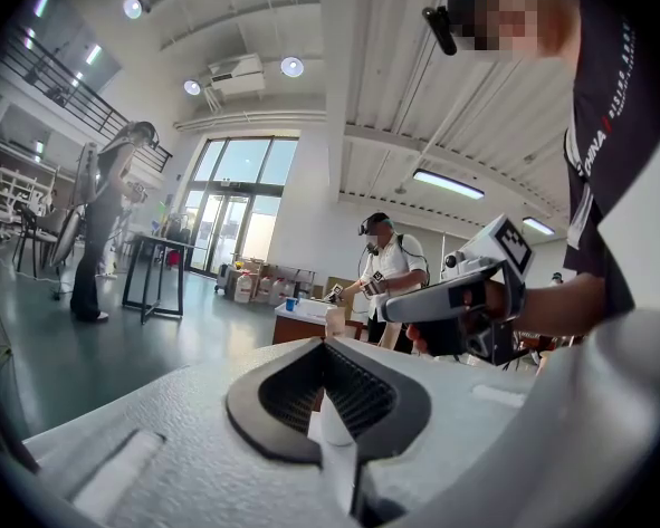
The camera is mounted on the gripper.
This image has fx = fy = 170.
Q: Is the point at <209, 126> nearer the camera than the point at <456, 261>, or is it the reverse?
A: the point at <456, 261>
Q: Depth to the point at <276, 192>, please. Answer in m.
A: ~3.97 m
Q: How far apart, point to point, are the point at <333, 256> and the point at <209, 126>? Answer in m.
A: ~5.71 m
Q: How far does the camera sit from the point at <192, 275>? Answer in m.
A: ~3.59 m
